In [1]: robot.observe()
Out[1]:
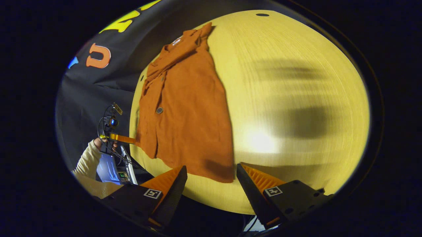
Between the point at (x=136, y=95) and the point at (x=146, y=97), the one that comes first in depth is the point at (x=146, y=97).
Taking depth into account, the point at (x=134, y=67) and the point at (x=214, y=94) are 85 cm apart.
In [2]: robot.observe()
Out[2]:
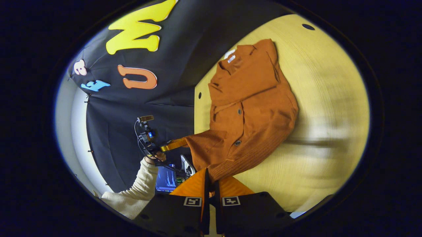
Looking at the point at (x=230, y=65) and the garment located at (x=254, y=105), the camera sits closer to the garment located at (x=254, y=105).
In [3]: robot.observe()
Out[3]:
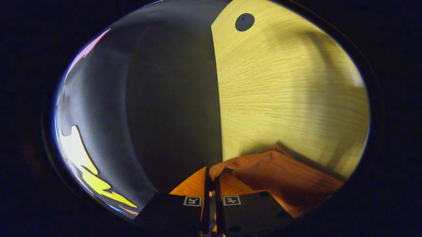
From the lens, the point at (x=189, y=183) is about 9 cm away.
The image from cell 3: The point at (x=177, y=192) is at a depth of 7 cm.
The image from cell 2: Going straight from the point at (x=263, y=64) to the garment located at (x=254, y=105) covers 11 cm.
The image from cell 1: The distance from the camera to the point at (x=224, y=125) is 16 cm.
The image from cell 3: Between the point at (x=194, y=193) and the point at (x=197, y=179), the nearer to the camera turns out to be the point at (x=194, y=193).
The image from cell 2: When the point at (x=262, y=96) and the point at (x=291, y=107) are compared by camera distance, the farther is the point at (x=262, y=96).
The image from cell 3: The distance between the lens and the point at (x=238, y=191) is 7 cm.
